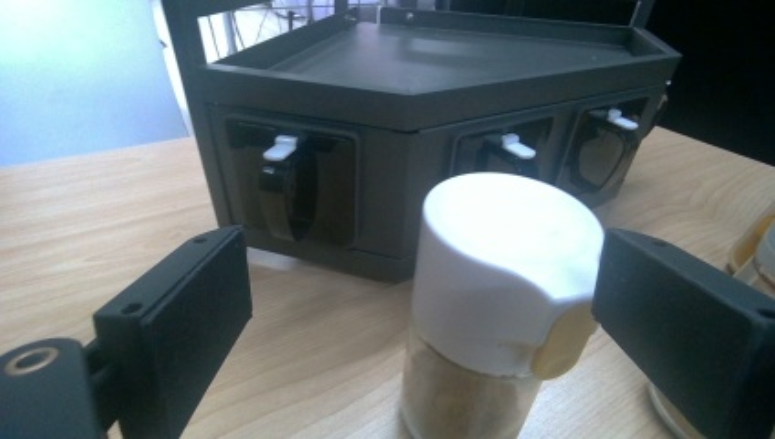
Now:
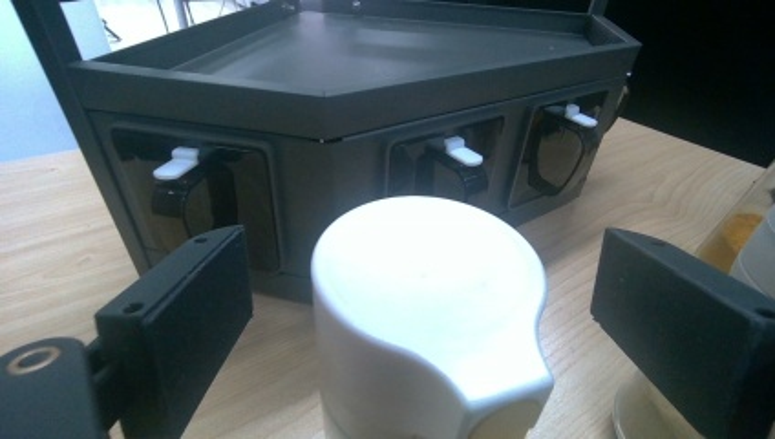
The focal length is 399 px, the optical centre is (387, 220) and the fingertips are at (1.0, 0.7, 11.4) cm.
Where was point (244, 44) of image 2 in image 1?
[318, 51]
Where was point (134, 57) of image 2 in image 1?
[243, 60]
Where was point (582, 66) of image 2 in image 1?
[624, 75]
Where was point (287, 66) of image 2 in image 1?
[363, 70]
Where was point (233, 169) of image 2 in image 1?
[317, 156]
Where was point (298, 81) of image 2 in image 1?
[382, 82]
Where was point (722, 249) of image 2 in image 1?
[750, 250]
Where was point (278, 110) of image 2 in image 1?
[367, 105]
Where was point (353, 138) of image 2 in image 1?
[427, 130]
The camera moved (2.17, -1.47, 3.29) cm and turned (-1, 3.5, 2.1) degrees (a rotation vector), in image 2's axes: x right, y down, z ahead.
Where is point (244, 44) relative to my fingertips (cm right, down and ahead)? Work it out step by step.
In image 1: (318, 51)
Lens distortion: small
With the camera's turn undone = (318, 51) rotated by (1, -3.5, -2.1) degrees = (286, 44)
Parallax in x = 286 - 244 = 42 px
Pixels from centre = 286 - 387 = -101 px
Depth = (focal length × move right - pixels from centre × move ahead) / parallax = (399 × 2.17 - (-101) × 3.29) / 42 = (865.83 - (-332.29)) / 42 = 1198.12 / 42 = 28.5 cm
Right of the camera ≈ -10.4 cm
Down from the camera ≈ -12.7 cm
Offset = (right, down, depth) - fingertips = (-10.4, -12.7, 28.5) - (1.0, 0.7, 11.4) = (-11.4, -13.4, 17.1) cm
Between the fingers? no
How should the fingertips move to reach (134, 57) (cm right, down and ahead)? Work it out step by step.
In image 1: (243, 60)
Lens distortion: small
With the camera's turn undone = (243, 60) rotated by (1, -3.5, -2.1) degrees = (207, 54)
Parallax in x = 207 - 134 = 73 px
Pixels from centre = 207 - 387 = -180 px
Depth = (focal length × move right - pixels from centre × move ahead) / parallax = (399 × 2.17 - (-180) × 3.29) / 73 = (865.83 - (-592.2)) / 73 = 1458.03 / 73 = 20.0 cm
Right of the camera ≈ -12.9 cm
Down from the camera ≈ -8.3 cm
Offset = (right, down, depth) - fingertips = (-12.9, -8.3, 20.0) - (1.0, 0.7, 11.4) = (-13.9, -9.0, 8.6) cm
Between the fingers? no
